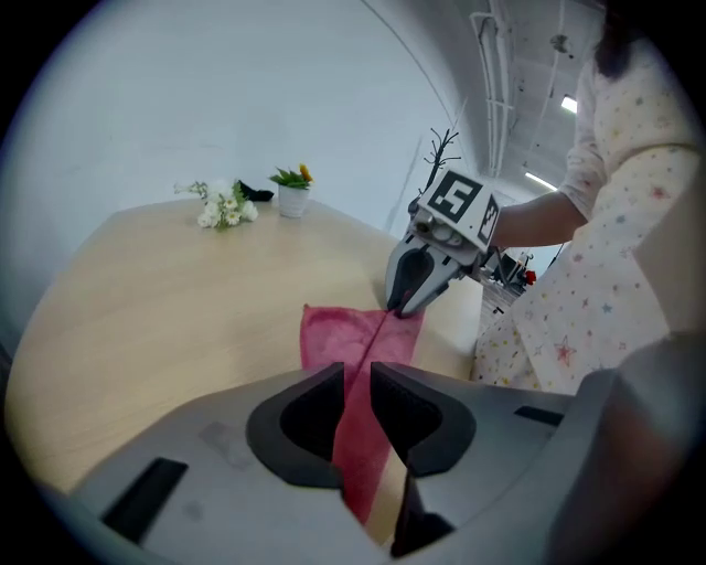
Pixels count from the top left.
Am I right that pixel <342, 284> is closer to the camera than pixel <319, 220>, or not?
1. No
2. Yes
2

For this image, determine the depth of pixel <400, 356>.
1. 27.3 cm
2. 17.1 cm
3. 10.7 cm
2

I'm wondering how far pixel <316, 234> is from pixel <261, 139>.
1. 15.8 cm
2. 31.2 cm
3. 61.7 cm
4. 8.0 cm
3

